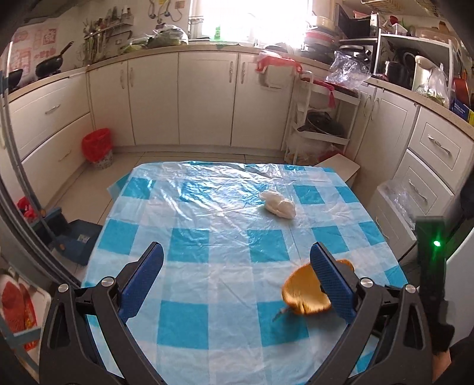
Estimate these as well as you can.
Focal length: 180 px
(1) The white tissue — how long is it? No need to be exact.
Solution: Maybe 7 centimeters.
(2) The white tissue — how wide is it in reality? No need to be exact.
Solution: About 3 centimeters.
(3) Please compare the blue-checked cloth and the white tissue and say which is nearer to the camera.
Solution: That would be the blue-checked cloth.
